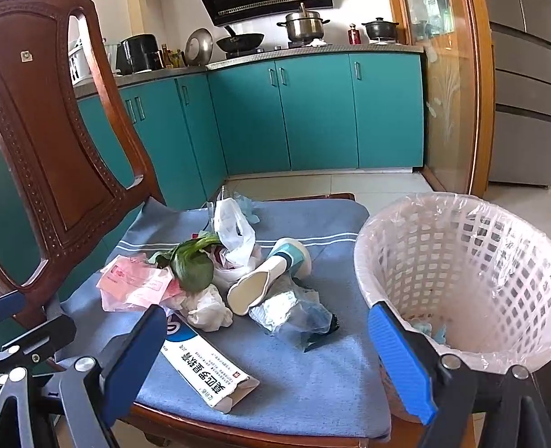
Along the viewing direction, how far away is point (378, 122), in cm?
The distance between the camera and point (378, 122) comes out to 142 cm.

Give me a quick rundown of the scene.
A wooden chair with a blue seat holds a pile of mixed items, including crumpled plastic, something pink and a long narrow box. A white basket stands to the right, and dark gripper parts show along the bottom edge. Behind is a kitchen with teal cabinets and pots and pans along the counter.

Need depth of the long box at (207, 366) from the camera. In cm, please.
The long box at (207, 366) sits 21 cm from the camera.

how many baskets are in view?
There is one basket, a white one on the right.

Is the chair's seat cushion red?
No, the seat cushion is blue.

